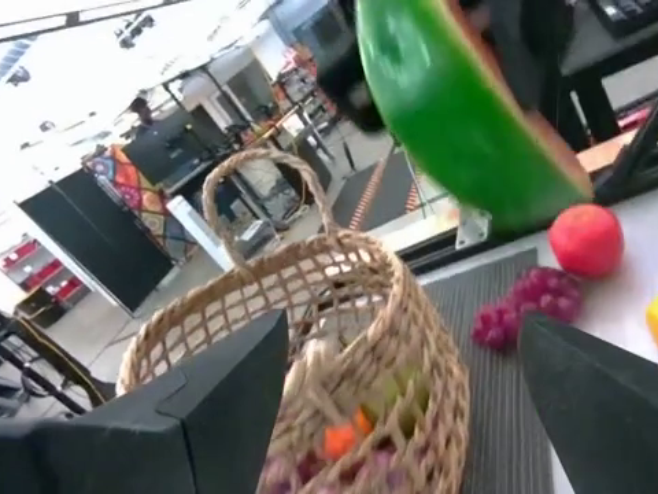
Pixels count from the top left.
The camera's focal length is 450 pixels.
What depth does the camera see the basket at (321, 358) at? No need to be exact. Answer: Roughly 10 inches.
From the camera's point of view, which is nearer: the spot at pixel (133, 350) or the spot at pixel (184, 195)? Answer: The spot at pixel (133, 350).
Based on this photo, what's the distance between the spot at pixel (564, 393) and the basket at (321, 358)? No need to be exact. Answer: Roughly 8 inches.
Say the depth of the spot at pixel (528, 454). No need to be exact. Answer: Roughly 14 inches.
